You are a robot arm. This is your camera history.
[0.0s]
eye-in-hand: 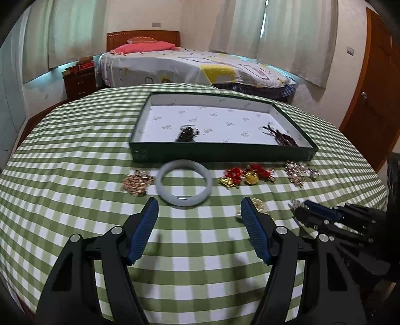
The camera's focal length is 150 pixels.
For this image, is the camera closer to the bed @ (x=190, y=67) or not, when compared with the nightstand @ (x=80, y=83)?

Yes

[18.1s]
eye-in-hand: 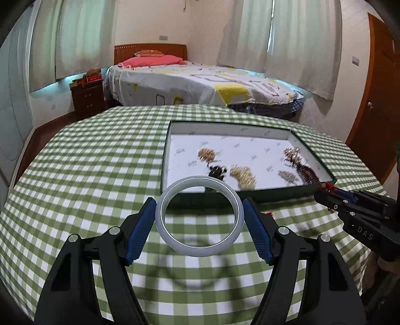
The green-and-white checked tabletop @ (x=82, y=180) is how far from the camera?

Approx. 8.4 inches

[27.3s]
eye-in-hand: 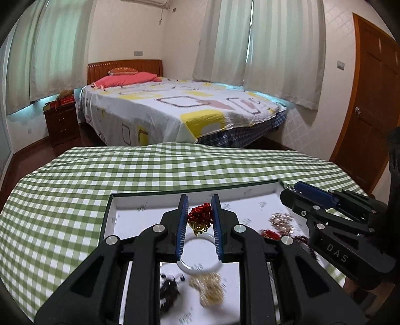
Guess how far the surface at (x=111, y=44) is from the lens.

Approx. 60.3 inches

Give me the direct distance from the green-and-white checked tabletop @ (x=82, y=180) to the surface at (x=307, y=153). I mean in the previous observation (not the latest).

Approx. 19.2 inches

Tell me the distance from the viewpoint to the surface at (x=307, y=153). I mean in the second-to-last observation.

Approx. 12.4 inches

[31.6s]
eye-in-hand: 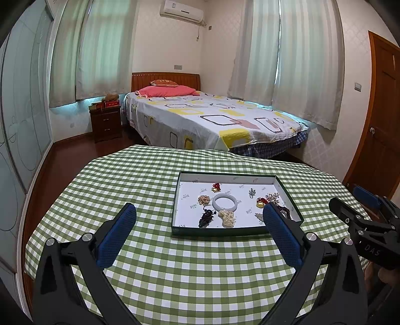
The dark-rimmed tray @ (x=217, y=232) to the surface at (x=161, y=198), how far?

Approx. 7.3 inches

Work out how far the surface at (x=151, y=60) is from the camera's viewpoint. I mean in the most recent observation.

Approx. 84.4 inches

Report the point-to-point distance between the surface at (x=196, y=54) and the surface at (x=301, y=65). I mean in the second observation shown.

Approx. 72.5 inches

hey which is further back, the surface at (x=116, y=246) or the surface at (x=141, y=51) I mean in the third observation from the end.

The surface at (x=141, y=51)

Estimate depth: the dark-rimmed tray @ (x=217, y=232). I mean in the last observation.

Approx. 11.9 inches

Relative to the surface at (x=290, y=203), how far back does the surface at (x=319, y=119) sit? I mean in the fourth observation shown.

Approx. 36.4 inches

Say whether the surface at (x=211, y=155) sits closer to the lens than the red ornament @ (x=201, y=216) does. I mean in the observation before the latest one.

No

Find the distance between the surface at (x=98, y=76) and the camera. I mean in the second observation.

Approx. 57.2 inches

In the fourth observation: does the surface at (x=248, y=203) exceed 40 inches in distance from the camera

No

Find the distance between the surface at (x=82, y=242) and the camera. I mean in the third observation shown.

Approx. 6.5 inches

